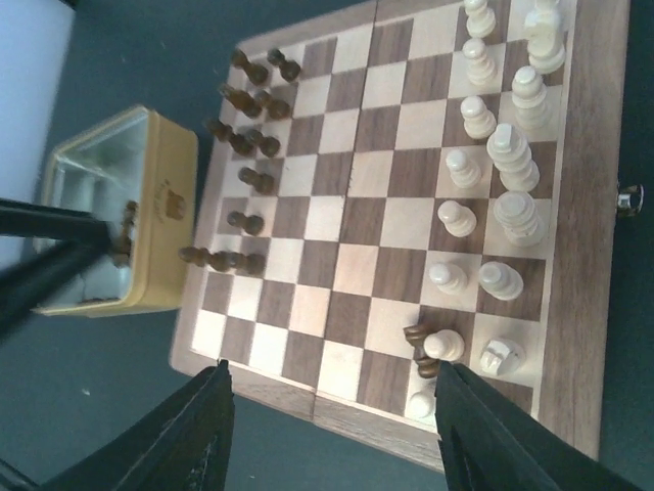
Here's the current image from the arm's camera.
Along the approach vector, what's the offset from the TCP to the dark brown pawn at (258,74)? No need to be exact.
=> approx. 28cm
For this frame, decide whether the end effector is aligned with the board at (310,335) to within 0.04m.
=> no
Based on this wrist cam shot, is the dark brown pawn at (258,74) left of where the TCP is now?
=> yes
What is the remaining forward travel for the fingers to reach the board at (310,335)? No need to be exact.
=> approx. 13cm
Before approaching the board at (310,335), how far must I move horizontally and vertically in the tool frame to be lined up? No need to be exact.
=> 1cm to the left, 9cm down
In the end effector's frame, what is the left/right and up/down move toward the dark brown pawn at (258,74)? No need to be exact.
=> 6cm to the left, 6cm up
